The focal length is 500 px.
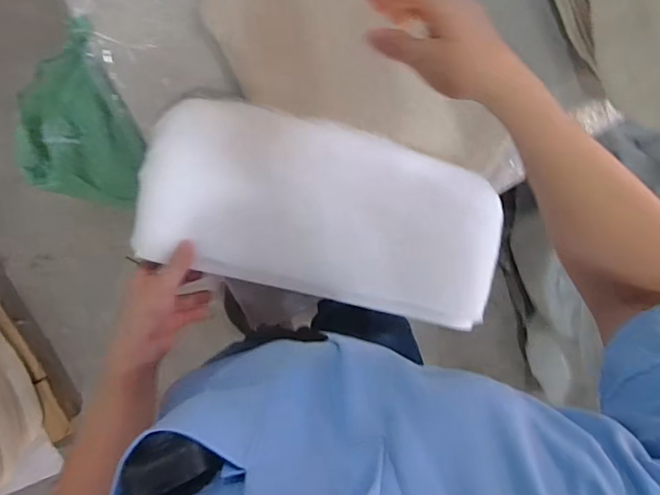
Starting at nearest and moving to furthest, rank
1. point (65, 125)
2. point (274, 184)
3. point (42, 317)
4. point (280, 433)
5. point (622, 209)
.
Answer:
point (280, 433) → point (622, 209) → point (274, 184) → point (65, 125) → point (42, 317)

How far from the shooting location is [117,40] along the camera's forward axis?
64.7cm

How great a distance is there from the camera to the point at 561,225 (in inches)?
16.79

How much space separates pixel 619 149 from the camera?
1346mm

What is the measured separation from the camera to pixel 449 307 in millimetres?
685

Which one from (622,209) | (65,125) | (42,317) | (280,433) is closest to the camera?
(280,433)

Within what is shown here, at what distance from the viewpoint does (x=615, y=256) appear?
394 mm

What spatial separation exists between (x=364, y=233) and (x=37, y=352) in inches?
41.66

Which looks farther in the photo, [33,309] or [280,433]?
[33,309]

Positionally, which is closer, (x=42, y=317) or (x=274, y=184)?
(x=274, y=184)

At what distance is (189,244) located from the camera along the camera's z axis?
58.5 cm

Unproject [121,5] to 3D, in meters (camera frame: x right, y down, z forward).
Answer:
(-0.270, -0.313, 0.643)

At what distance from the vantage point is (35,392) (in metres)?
1.23

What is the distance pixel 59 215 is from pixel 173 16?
0.88 m

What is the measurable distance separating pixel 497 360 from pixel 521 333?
11.1 centimetres

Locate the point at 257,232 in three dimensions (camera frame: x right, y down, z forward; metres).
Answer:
(-0.092, -0.019, 0.635)

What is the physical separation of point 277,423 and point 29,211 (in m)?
1.31

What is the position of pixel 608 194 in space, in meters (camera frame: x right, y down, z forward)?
(0.220, -0.041, 0.392)

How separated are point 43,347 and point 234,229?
0.97 m

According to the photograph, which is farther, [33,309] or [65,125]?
[33,309]

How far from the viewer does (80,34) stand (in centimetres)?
64.6

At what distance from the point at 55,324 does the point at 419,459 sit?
51.09 inches

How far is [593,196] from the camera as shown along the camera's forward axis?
398mm
